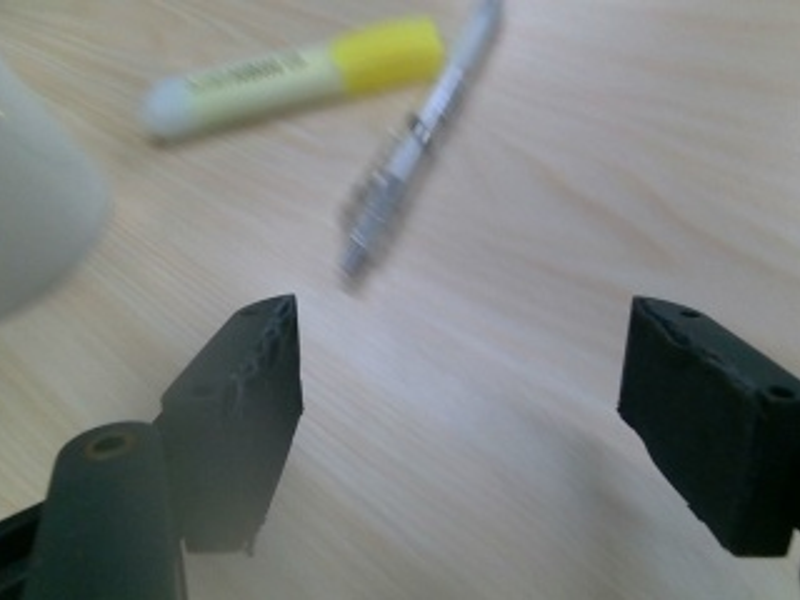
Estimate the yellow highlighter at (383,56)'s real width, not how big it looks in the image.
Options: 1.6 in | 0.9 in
0.9 in
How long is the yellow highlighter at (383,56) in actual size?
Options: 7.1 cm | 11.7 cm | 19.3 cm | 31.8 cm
11.7 cm
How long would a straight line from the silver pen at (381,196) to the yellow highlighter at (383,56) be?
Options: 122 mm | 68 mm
68 mm
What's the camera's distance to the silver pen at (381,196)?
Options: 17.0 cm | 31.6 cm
17.0 cm
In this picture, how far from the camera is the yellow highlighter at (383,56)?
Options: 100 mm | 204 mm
204 mm
